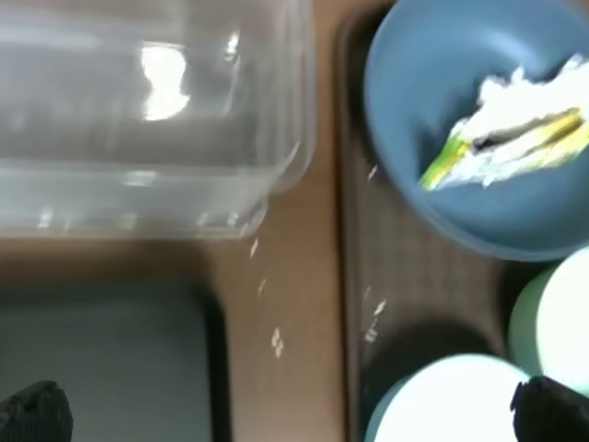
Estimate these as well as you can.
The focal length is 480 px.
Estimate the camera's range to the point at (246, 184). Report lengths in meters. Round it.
0.22
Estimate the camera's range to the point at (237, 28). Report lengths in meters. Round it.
0.31
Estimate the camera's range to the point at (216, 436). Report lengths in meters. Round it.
0.27
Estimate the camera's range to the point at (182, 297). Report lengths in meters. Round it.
0.29
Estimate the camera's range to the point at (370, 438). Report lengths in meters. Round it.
0.28
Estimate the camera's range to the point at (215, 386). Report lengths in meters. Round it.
0.28
